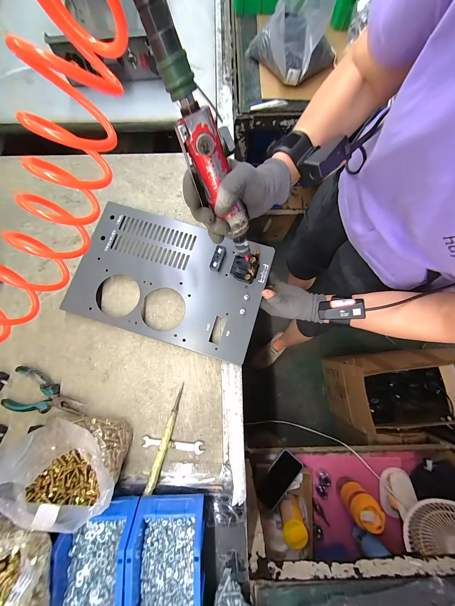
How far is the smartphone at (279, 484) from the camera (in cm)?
66.5
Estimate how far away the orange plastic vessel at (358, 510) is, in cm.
64.8
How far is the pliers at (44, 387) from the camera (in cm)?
40.2
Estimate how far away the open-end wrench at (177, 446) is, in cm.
39.5
